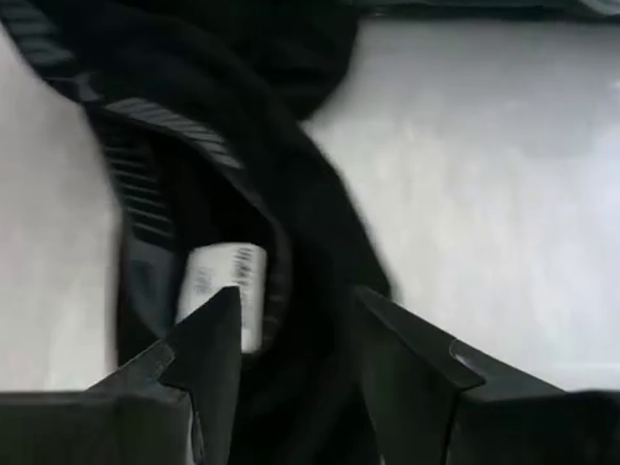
[request] How far ahead of the fingertips is the white label, measured along the gripper's pointing direction?
[reply] 3 inches
